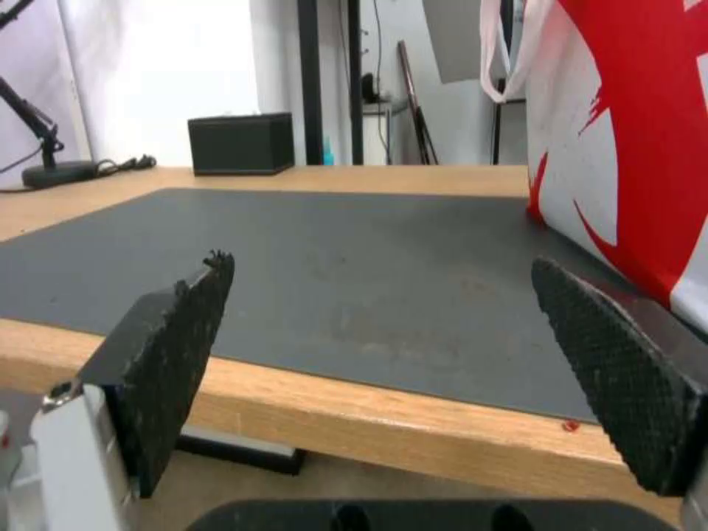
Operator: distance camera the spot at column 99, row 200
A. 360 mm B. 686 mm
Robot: B. 686 mm
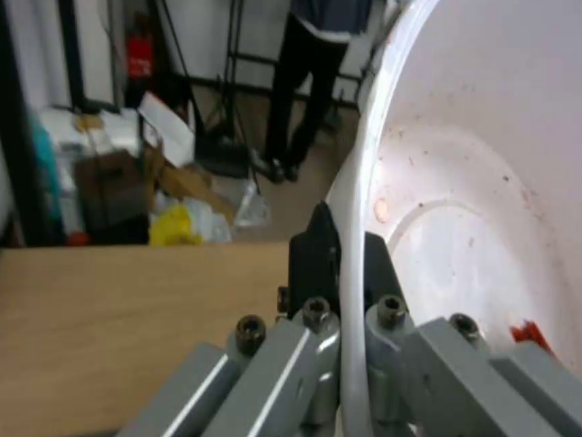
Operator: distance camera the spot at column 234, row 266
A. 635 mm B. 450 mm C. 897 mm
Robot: A. 635 mm
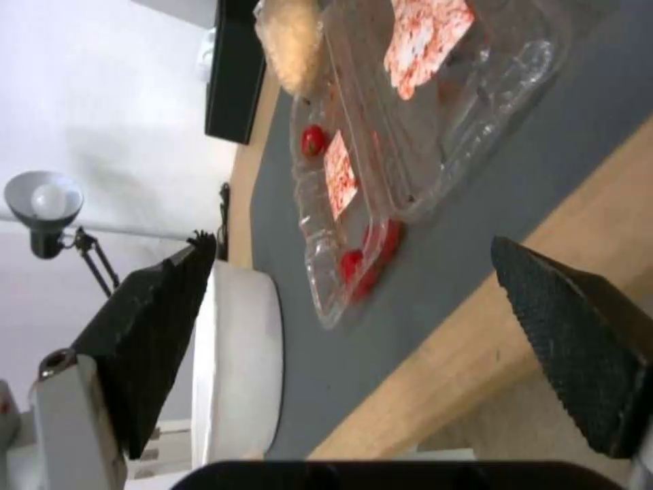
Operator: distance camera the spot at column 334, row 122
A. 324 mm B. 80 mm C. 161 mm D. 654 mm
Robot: A. 324 mm
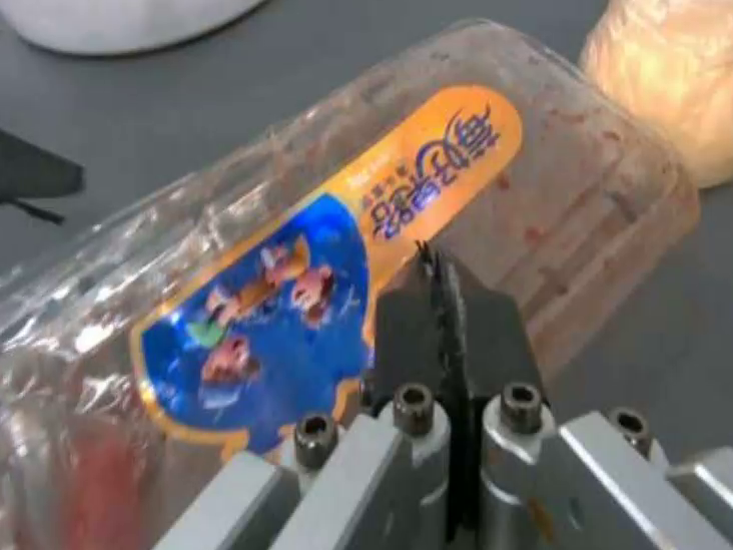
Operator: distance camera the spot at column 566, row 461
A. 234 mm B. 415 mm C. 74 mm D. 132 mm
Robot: C. 74 mm
